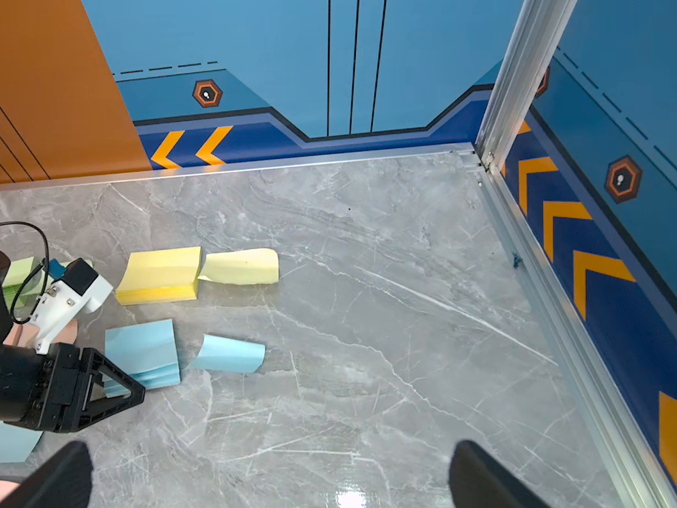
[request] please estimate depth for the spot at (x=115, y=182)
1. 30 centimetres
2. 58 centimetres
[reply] 2.
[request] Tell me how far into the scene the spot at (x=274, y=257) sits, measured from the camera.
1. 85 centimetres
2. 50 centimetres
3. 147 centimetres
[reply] 2.
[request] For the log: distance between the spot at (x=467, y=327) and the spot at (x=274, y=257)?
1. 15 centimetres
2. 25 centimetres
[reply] 2.
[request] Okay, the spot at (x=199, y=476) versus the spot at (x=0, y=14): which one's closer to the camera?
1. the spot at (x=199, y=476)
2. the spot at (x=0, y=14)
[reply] 1.
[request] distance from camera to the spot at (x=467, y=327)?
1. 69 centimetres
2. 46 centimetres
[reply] 2.
